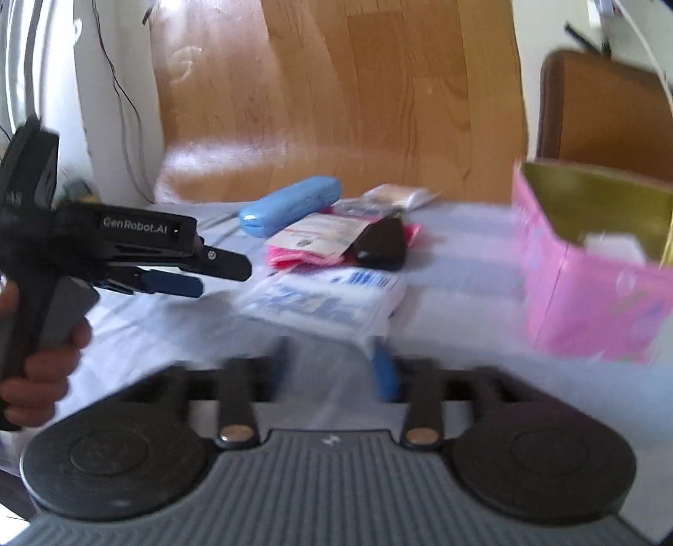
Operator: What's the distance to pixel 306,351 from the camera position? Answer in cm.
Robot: roughly 19.7cm
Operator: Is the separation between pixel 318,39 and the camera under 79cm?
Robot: yes
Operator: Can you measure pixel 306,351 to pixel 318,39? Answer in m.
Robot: roughly 0.492m
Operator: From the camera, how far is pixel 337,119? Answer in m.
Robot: roughly 0.486m
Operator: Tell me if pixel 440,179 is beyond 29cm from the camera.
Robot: yes
